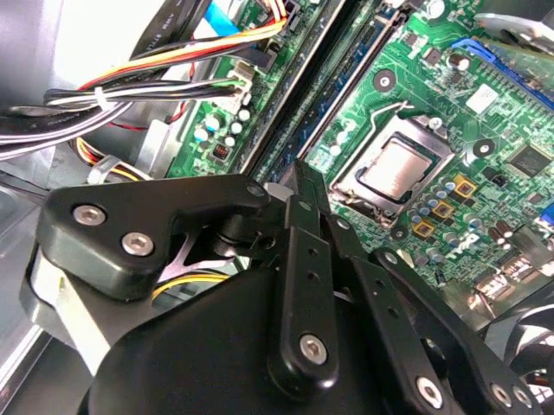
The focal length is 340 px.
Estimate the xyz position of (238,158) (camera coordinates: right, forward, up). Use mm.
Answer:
(-22, 202, 27)

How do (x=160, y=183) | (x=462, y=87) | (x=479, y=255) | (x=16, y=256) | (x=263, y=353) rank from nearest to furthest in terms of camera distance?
1. (x=263, y=353)
2. (x=160, y=183)
3. (x=16, y=256)
4. (x=462, y=87)
5. (x=479, y=255)

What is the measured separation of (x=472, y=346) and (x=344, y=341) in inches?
1.64

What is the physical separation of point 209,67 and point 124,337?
0.516ft

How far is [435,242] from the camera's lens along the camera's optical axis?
0.242 m

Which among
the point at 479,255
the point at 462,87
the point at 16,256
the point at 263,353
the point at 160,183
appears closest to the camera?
the point at 263,353

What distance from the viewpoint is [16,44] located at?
19.6 cm

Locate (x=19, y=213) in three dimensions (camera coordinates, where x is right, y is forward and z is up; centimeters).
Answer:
(-11.8, 15.7, -0.4)

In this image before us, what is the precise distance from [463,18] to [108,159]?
20.0 centimetres

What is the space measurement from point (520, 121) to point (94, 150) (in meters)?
0.242

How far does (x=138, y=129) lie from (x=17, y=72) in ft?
0.251

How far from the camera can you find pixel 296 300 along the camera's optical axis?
75mm

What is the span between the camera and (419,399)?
0.209ft

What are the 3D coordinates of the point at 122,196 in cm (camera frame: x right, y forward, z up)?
(-3.8, 8.5, 0.2)

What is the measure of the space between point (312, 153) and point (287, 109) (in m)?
0.034

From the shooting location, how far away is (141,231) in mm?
78

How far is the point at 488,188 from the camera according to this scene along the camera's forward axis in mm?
217

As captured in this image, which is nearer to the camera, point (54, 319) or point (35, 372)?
point (54, 319)

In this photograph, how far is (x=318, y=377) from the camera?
6.0 cm

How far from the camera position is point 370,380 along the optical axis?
0.073 metres

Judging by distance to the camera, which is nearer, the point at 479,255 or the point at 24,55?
the point at 24,55

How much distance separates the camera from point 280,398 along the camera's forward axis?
61mm

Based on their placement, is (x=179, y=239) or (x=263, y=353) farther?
(x=179, y=239)
